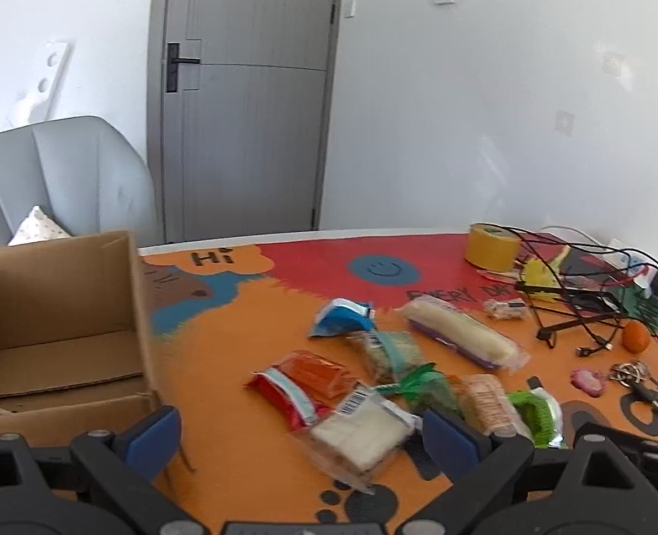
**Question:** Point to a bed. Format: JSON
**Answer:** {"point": null}

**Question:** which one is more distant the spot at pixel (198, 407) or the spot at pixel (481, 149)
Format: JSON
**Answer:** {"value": "spot at pixel (481, 149)"}

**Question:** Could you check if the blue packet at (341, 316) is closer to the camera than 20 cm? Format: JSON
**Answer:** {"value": false}

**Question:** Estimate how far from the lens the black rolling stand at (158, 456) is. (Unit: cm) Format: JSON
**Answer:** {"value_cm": null}

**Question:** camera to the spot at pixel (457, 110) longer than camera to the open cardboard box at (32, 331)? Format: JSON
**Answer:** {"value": true}

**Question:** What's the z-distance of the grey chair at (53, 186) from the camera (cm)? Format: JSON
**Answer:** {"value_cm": 76.4}

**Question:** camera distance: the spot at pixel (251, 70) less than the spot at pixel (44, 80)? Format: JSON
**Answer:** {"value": false}

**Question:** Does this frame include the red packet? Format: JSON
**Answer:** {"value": true}

